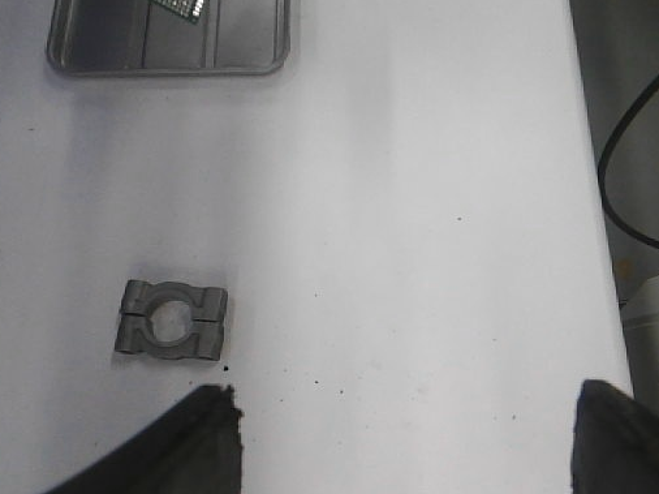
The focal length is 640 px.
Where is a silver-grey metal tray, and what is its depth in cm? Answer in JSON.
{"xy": [103, 34], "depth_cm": 40.4}
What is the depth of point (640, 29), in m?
1.33
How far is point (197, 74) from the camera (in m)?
0.40
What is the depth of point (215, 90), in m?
0.39
